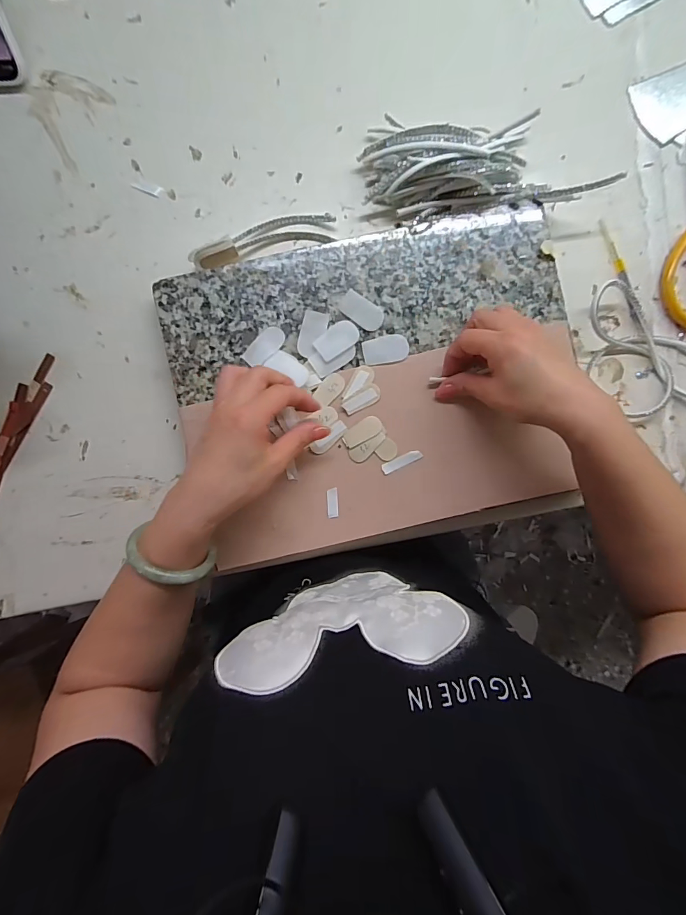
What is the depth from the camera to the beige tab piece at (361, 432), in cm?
38.0
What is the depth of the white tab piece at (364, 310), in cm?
38.2
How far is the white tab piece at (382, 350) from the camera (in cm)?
38.3
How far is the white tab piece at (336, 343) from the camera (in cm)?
38.1
